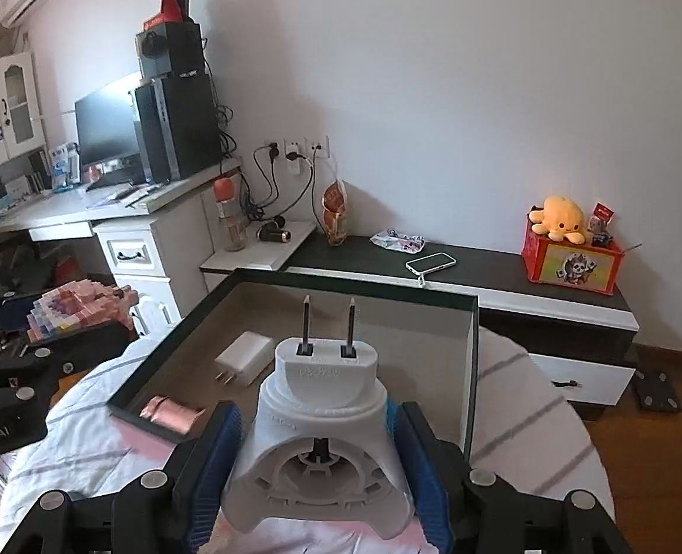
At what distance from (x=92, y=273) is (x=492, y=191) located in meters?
2.402

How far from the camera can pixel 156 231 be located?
3.199ft

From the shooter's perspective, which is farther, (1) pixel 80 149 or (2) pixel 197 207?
(1) pixel 80 149

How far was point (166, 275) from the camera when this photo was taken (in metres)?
1.036

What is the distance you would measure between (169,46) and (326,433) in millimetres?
1297

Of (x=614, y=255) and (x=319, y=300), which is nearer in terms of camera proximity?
(x=319, y=300)

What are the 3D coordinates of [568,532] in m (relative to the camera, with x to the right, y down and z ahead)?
(0.049, 0.050, 0.050)

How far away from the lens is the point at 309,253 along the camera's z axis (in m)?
1.274

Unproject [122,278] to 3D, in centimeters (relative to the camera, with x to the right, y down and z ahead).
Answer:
(-75.7, -1.3, 110.3)

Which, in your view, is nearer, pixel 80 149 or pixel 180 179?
pixel 180 179

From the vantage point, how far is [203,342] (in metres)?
0.357

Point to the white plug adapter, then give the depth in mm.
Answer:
(323, 433), 86 mm

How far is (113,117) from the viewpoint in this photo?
1229mm

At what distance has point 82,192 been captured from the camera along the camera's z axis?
4.542ft

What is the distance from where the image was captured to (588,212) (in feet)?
3.507

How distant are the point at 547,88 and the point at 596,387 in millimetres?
980

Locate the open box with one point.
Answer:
[472, 363]

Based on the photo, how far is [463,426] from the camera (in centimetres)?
24.6

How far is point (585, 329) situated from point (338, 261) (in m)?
0.861
